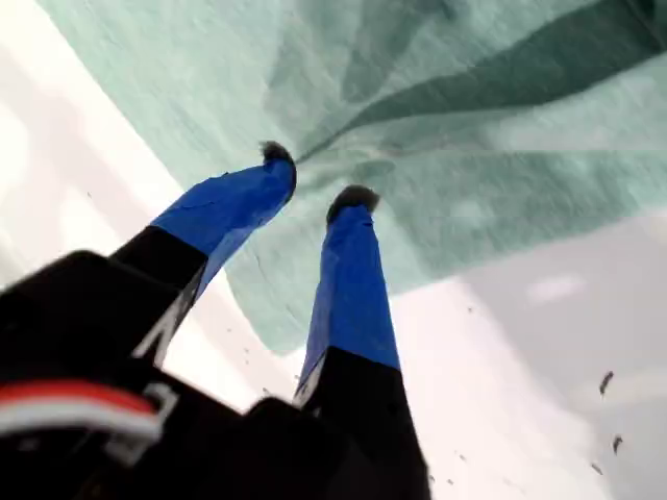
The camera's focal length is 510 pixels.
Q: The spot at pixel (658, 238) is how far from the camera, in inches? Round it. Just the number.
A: 6
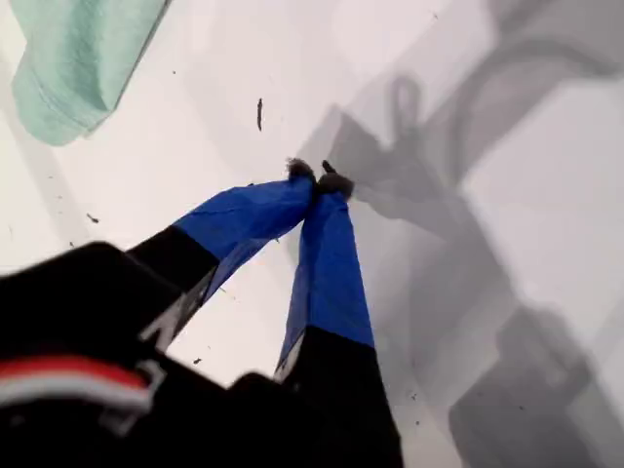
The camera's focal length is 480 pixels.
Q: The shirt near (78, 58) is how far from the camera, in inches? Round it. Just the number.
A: 9
